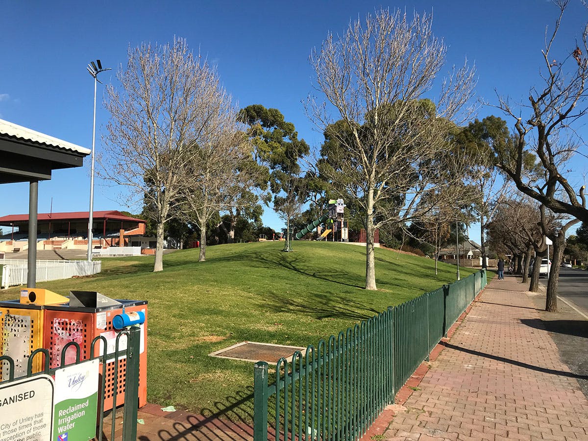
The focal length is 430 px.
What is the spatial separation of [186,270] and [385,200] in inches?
498

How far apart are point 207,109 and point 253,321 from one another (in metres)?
14.1

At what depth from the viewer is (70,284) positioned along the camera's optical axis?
717 inches

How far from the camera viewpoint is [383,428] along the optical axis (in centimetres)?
492

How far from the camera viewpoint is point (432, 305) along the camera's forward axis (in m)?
8.60

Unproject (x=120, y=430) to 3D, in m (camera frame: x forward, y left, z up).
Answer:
(4.52, 1.80, -2.18)

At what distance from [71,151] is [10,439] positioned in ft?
16.5

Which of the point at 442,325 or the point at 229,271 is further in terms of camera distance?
the point at 229,271

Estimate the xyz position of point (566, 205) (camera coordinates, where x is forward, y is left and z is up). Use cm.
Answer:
(896, -562, 31)

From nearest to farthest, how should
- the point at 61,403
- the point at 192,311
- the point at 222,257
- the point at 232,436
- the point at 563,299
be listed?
the point at 61,403
the point at 232,436
the point at 192,311
the point at 563,299
the point at 222,257

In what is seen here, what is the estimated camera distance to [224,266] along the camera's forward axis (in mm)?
21562

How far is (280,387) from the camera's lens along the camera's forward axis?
302 centimetres

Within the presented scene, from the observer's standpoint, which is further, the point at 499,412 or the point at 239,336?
the point at 239,336

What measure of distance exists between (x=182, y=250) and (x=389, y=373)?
4365 centimetres

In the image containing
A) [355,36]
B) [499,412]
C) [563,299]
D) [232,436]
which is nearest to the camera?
[232,436]

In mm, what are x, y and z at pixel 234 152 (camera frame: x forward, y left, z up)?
(27375, 3723, 4279)

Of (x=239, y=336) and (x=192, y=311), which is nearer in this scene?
(x=239, y=336)

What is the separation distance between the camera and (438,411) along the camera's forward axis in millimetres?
5539

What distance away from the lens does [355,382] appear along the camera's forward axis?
442cm

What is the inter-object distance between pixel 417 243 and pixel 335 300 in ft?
155

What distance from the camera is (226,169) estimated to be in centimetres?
2744

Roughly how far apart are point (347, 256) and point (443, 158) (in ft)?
41.7

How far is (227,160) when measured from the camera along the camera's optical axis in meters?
26.6
